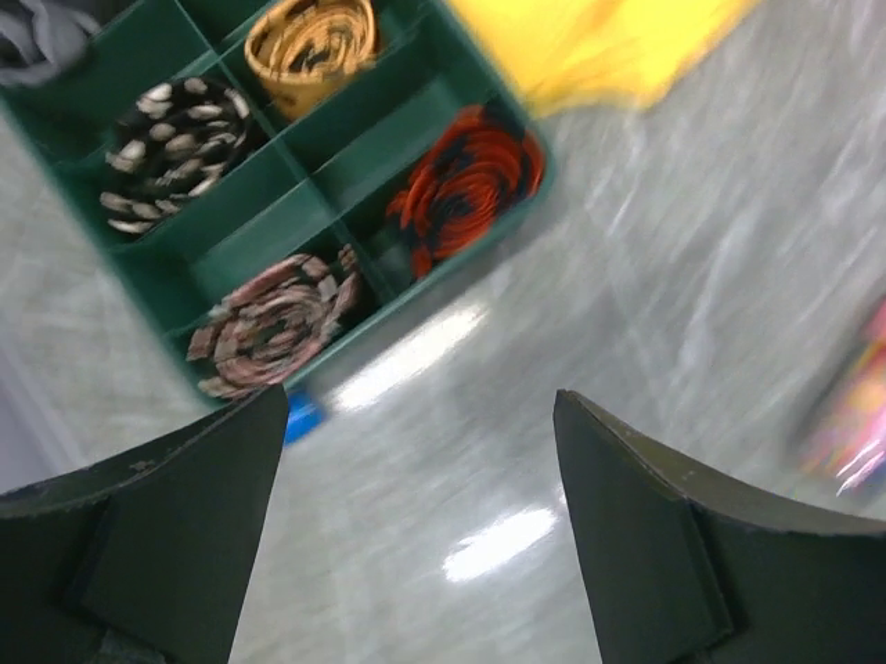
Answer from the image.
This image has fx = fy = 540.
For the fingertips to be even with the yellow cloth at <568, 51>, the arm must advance 26 cm.
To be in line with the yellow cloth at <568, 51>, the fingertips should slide 8 cm right.
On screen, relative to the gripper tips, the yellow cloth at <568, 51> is higher.
